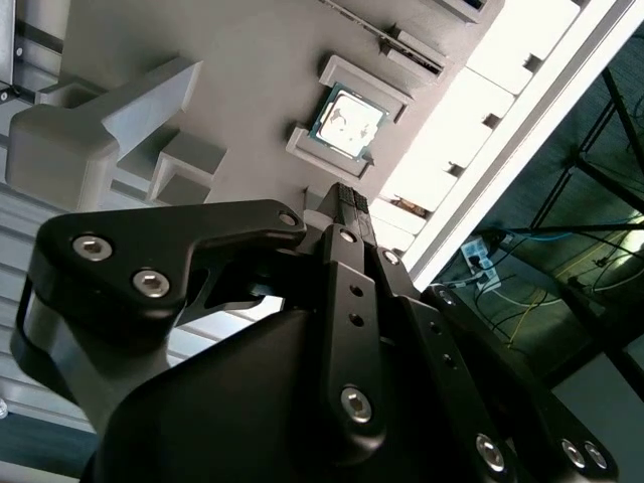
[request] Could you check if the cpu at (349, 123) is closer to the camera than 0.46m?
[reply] yes
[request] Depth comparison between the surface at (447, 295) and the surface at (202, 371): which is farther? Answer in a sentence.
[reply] The surface at (447, 295) sits farther back.
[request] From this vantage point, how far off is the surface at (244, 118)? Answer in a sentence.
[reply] It's 0.258m away.
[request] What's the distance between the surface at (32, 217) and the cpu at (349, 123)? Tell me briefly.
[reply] Just about 0.255m.
